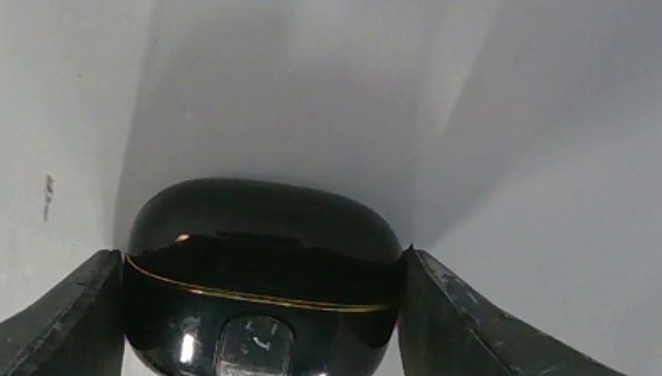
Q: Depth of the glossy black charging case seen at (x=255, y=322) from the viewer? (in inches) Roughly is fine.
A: about 5 inches
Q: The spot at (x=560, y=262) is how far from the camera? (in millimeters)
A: about 160 millimeters
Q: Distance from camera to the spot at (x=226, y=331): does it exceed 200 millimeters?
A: no
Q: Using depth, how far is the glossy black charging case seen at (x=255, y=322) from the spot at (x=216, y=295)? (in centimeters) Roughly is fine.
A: about 1 centimeter
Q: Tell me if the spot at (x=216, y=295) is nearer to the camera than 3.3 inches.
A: no
